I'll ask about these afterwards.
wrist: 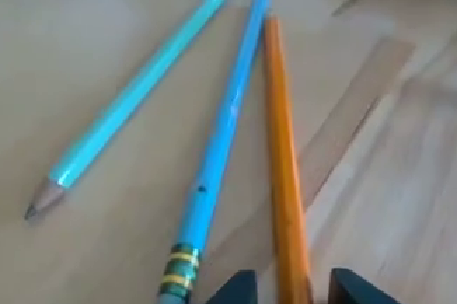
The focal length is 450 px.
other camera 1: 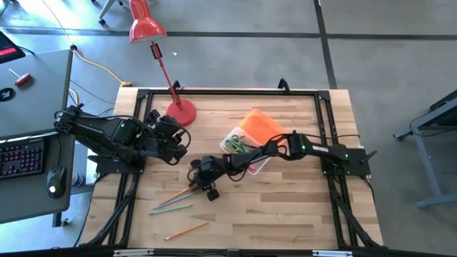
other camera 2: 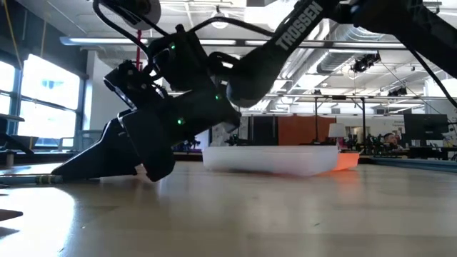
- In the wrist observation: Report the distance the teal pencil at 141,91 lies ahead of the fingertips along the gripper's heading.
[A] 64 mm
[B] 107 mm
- A
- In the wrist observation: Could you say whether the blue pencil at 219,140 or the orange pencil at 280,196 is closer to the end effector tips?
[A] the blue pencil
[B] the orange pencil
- B
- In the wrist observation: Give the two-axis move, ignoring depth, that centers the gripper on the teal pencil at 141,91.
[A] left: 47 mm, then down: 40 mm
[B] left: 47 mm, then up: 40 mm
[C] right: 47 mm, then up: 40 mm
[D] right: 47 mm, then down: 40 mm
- B
